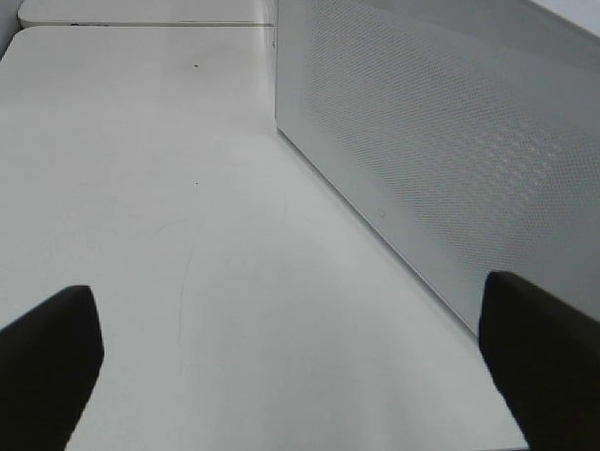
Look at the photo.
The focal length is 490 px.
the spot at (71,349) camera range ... 10.7 cm
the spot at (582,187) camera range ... 26.5 cm
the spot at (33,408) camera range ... 9.4 cm
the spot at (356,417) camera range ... 36.6 cm
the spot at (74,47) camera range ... 64.2 cm
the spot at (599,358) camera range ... 8.3 cm
